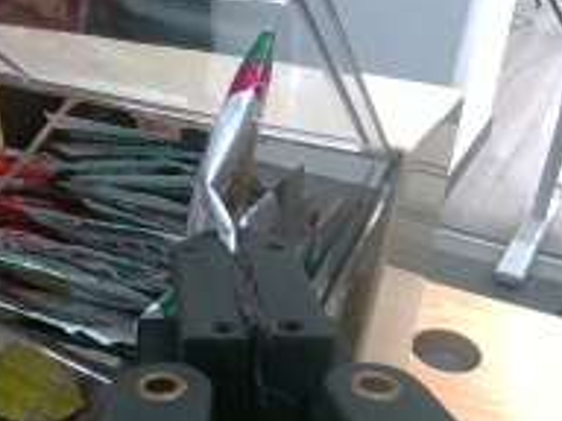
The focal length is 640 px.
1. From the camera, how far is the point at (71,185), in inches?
Approximately 9.6in
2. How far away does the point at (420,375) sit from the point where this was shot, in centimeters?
Approximately 47.1cm
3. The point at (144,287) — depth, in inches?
Approximately 8.1in
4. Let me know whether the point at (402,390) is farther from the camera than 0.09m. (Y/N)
N
